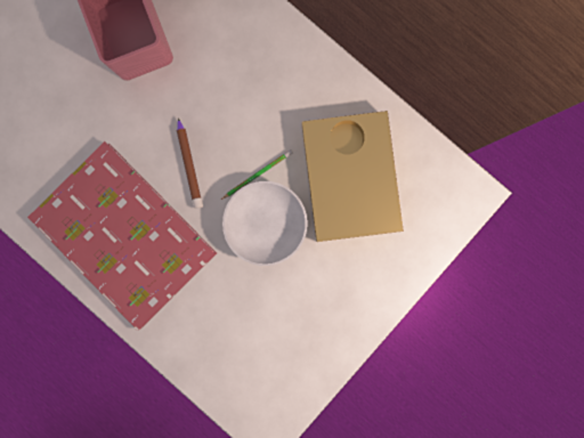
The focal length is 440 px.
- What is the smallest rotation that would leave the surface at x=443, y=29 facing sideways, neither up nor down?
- About 0°.
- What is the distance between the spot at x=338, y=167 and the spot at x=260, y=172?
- About 121mm.
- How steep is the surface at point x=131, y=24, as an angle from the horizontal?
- About 0°.
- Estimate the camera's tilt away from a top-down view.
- About 2°.
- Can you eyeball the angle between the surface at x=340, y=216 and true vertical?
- About 90°.
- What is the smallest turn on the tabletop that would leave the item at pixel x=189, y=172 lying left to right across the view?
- About 77°.
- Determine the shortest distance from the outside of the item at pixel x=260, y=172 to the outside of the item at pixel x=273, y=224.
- About 18mm.
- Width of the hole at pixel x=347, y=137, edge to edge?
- About 51mm.
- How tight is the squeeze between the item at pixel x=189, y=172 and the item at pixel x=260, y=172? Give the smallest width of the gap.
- About 29mm.
